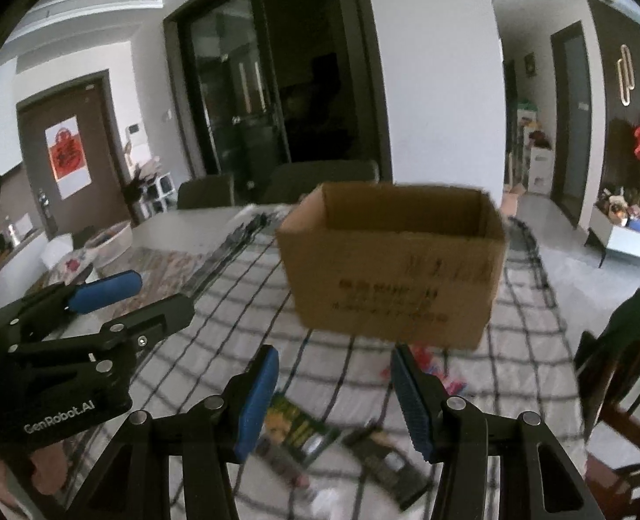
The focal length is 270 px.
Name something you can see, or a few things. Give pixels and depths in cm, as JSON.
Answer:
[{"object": "dark brown wrapper", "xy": [389, 460], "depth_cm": 18.3}, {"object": "flat green-and-yellow foil packet", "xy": [301, 430], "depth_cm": 22.3}, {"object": "slim dark bar", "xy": [281, 457], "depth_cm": 19.6}]

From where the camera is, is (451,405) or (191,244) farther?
(191,244)

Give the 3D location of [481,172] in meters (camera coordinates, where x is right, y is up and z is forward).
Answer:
(0.802, 0.455, 1.144)

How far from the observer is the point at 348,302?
29.7 cm

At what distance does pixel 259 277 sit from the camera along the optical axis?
490 mm

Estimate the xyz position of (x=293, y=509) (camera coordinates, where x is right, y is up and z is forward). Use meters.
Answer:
(-0.027, -0.214, 0.160)

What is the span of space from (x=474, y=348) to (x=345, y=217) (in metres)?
0.26

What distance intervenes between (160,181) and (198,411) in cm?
242.2

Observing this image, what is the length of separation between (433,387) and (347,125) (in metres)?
1.68

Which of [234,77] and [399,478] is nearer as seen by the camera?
[399,478]

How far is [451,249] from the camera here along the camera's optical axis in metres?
0.21

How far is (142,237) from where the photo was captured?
0.90m

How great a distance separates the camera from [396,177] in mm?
1358

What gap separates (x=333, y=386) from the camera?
0.899 feet

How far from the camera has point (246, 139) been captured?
68.74 inches

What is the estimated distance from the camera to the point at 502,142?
1011 millimetres

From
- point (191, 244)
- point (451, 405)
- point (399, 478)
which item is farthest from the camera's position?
point (191, 244)

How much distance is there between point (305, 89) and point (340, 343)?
161.7 cm
